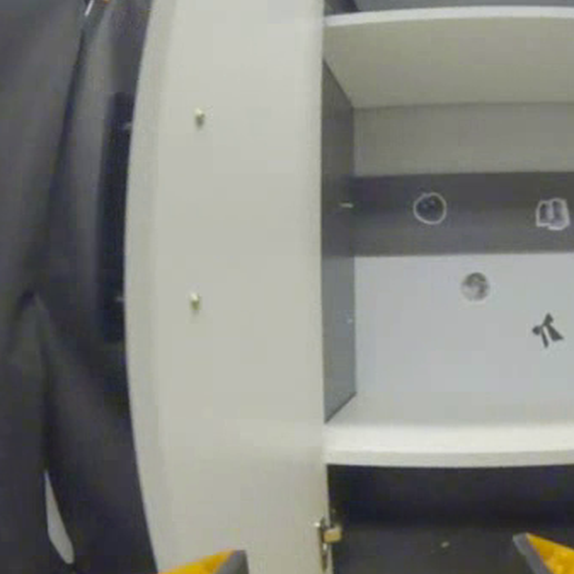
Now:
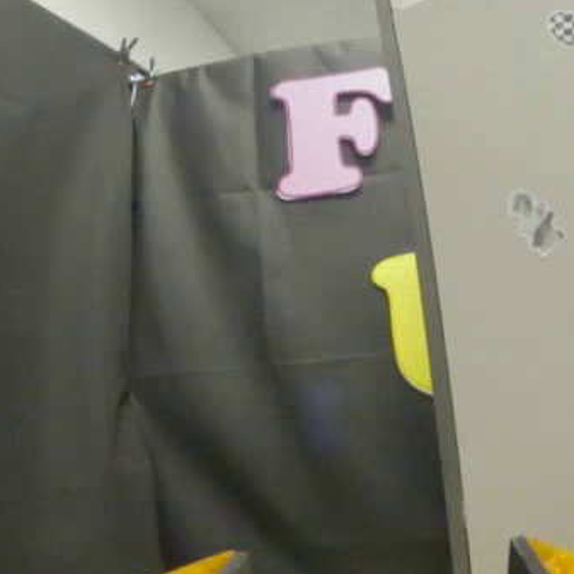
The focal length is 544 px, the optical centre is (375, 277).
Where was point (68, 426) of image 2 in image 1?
out of view
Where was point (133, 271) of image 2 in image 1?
[57, 176]
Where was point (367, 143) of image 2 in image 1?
hidden
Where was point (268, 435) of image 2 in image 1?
hidden
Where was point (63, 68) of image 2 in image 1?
out of view
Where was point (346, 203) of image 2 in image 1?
hidden
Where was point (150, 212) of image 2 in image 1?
[82, 120]
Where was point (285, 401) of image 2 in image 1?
hidden
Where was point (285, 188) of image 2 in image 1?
hidden
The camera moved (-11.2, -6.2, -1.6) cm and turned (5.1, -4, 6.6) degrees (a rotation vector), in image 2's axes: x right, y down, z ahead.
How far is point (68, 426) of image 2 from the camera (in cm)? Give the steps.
Match in image 1: out of view, so can't triangulate
Depth ~ 83.8 cm
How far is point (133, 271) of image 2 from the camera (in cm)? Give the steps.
Match in image 1: (57, 176)
Lens distortion: too large to triangulate
Depth ~ 109.2 cm
